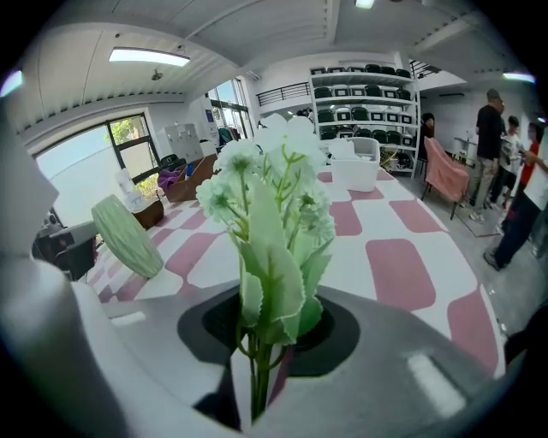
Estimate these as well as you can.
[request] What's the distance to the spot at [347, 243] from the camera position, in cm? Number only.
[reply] 13.0
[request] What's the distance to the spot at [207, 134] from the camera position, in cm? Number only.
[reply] 356.1
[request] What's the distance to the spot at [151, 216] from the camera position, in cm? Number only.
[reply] 28.1
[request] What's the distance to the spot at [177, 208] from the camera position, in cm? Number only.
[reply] 35.8
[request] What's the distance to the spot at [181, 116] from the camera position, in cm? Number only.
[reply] 260.9
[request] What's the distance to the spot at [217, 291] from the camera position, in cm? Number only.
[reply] 11.3
